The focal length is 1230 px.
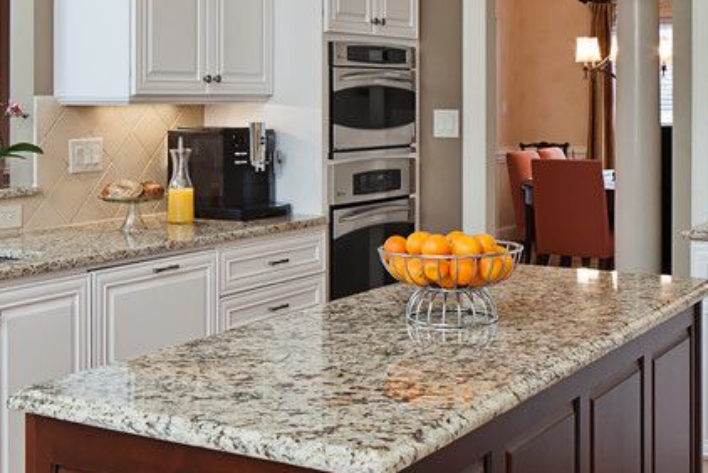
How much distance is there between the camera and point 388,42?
5321 mm

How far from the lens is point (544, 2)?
11511 millimetres

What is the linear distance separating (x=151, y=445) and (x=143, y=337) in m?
2.26

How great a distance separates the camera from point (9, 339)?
11.5 feet

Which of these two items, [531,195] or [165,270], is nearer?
[165,270]

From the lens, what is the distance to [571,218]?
347 inches

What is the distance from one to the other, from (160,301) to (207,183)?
32.6 inches

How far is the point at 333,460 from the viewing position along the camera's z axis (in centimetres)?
159

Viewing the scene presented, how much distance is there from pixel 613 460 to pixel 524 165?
7441 mm

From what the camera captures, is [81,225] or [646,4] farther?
[646,4]

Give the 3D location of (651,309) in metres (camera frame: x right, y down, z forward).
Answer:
(0.65, 0.16, 2.65)

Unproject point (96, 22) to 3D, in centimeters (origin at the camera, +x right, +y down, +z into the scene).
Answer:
(-90, -75, 436)

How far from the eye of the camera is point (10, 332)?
3.49 metres

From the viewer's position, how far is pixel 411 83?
5.48m

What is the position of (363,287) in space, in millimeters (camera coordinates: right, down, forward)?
(41, 219, 5249)

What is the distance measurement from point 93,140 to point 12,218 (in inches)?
19.4

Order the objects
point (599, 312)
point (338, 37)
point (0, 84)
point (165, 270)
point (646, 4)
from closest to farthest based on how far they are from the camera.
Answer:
point (599, 312) < point (165, 270) < point (338, 37) < point (646, 4) < point (0, 84)

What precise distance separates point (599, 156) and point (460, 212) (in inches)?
238

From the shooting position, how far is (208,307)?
432cm

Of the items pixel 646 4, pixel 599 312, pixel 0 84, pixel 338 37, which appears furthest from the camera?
pixel 0 84

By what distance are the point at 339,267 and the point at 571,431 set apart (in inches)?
112

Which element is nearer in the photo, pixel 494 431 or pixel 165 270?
pixel 494 431

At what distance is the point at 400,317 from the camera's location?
2.62 metres
